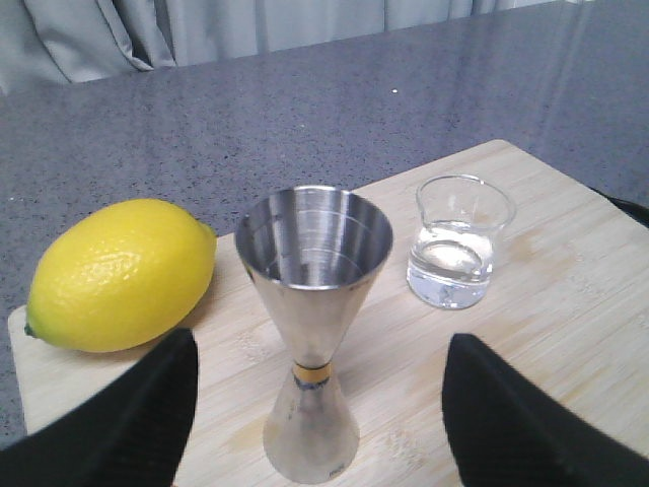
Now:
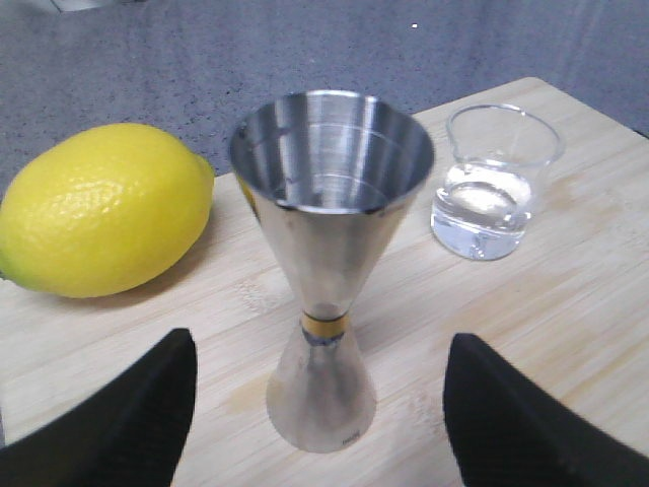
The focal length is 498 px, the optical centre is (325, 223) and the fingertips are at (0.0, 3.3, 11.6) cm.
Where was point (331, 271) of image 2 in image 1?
[316, 330]
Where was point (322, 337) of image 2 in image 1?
[311, 382]
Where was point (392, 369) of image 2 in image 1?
[373, 409]
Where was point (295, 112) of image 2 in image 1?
[286, 202]
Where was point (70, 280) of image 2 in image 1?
[94, 337]
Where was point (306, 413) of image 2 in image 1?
[298, 449]
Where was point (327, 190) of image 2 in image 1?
[312, 261]
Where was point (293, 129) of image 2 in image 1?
[284, 215]
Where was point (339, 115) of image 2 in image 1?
[321, 203]
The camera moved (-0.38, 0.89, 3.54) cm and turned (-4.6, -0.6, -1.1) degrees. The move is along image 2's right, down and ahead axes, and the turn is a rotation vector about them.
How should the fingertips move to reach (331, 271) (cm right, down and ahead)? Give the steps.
In image 1: (316, 330)
Lens distortion: small
With the camera's turn undone = (316, 330) rotated by (4.6, 0.6, 1.1) degrees = (320, 289)
Disparity in y = 289 - 271 = 18 px
Pixels from centre = 289 - 223 = 66 px
Depth = (focal length * move down - pixels from centre * move ahead) / disparity = (498 * 0.89 - 66 * 3.54) / 18 = (443.22 - 233.64) / 18 = 209.58 / 18 = 11.6 cm
Right of the camera = (x - centre x) * depth / focal length = (331 - 325) * 11.6 / 498 = 0.1 cm
Down from the camera = (y - centre y) * depth / focal length = (271 - 223) * 11.6 / 498 = 1.1 cm
From the fingertips = (right, down, depth) - fingertips = (0.1, 1.1, 11.6) - (0.0, 3.3, 11.6) = (0.1, -2.2, 0.0) cm
Between the fingers? no
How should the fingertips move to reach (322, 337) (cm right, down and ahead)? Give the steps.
In image 1: (311, 382)
Lens distortion: small
With the camera's turn undone = (311, 382) rotated by (4.6, 0.6, 1.1) degrees = (314, 339)
Disparity in x = 314 - 322 = -8 px, too small to triangulate
Estimated depth ≈ 15.5 cm
Right of the camera = (x - centre x) * depth / focal length = (322 - 325) * 15.5 / 498 = -0.1 cm
Down from the camera = (y - centre y) * depth / focal length = (337 - 223) * 15.5 / 498 = 3.5 cm
From the fingertips = (right, down, depth) - fingertips = (-0.1, 3.5, 15.5) - (0.0, 3.3, 11.6) = (-0.1, 0.2, 3.9) cm
Between the fingers? no
